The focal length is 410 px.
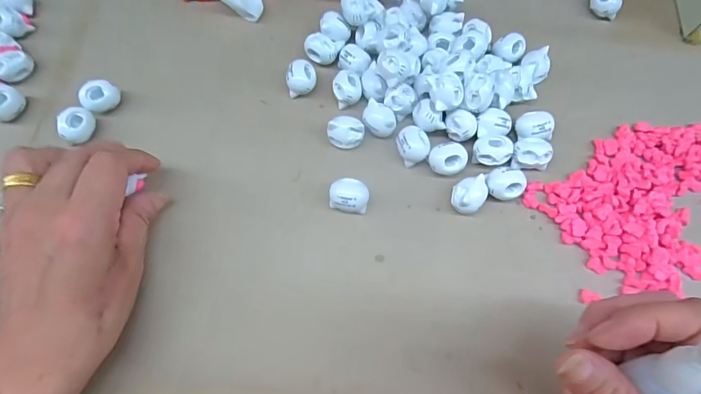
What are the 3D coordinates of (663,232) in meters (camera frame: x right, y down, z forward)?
(0.203, 0.023, 0.269)

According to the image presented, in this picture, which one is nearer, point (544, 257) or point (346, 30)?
point (544, 257)

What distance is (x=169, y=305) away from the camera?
25.5 centimetres

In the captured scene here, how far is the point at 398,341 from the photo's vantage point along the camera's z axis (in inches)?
10.11

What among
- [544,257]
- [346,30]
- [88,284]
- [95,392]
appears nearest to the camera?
[88,284]

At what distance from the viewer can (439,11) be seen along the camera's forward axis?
0.320 metres

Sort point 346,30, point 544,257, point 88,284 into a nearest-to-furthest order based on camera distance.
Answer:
point 88,284 → point 544,257 → point 346,30

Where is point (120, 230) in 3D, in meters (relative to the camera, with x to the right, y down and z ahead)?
(-0.135, 0.020, 0.243)

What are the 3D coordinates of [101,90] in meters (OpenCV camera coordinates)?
(-0.177, -0.076, 0.294)

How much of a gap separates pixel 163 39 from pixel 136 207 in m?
0.161

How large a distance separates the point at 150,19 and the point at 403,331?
319mm

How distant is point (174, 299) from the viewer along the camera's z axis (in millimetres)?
257

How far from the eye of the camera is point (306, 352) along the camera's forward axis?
258mm

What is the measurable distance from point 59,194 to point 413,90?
22.9 cm

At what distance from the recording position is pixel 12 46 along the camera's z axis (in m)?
0.311

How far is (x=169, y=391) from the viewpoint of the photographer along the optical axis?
0.808 ft

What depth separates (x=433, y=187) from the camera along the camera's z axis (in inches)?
11.47

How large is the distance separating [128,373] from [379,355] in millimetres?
148

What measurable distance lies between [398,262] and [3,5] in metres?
0.365

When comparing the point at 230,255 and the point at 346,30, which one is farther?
the point at 346,30

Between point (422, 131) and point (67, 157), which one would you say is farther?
point (422, 131)

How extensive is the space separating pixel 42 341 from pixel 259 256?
0.120 m

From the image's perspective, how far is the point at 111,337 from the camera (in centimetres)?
22.8
